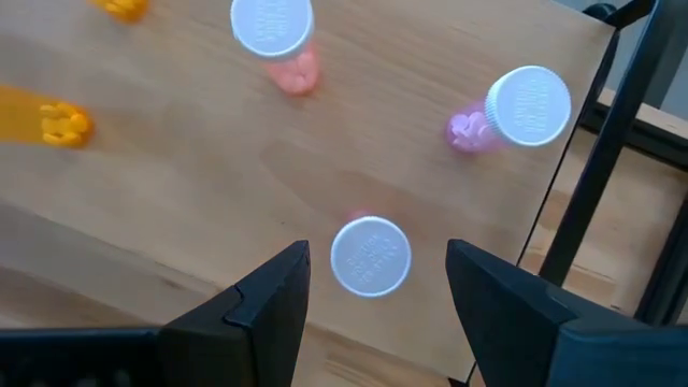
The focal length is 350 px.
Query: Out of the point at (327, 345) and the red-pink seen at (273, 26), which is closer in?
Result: The red-pink seen at (273, 26).
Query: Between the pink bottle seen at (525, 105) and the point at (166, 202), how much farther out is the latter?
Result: Roughly 6.1 centimetres.
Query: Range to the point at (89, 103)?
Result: Roughly 17.4 centimetres.
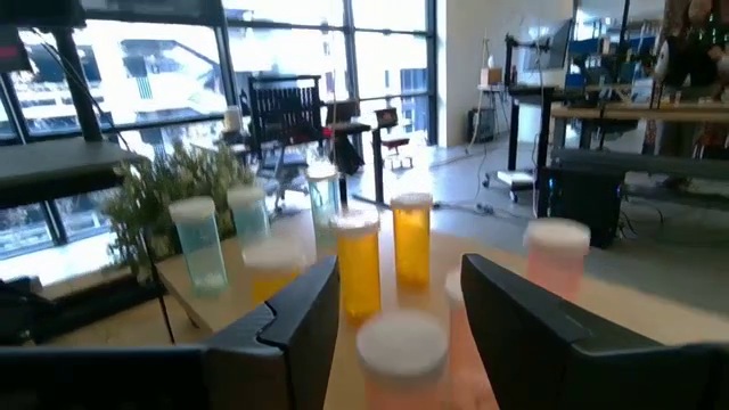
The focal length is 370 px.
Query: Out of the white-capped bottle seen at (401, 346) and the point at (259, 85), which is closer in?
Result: The white-capped bottle seen at (401, 346).
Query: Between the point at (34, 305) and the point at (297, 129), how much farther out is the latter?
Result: Roughly 191.3 centimetres.
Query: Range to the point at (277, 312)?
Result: Roughly 6.9 centimetres.
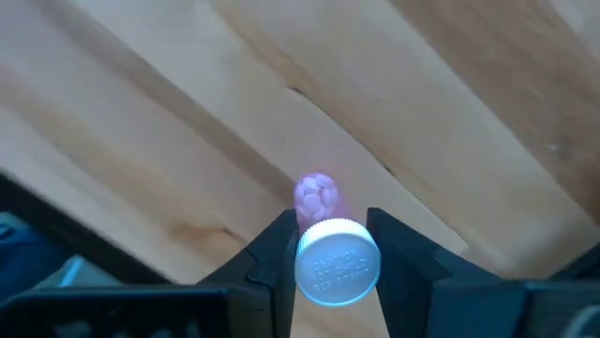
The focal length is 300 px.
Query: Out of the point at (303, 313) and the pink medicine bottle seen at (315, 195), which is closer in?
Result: The pink medicine bottle seen at (315, 195).
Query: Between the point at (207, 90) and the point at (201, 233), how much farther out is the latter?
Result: Roughly 2.5 centimetres.
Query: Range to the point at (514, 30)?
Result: Roughly 13.0 centimetres.
